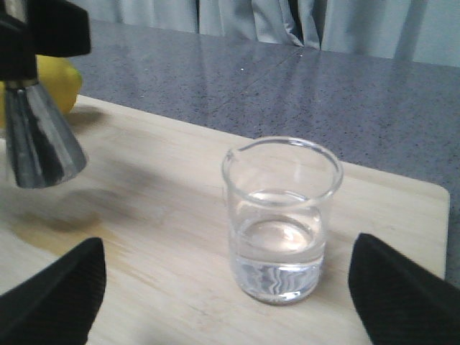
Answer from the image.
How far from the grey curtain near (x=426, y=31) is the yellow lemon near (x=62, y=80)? approximately 474 mm
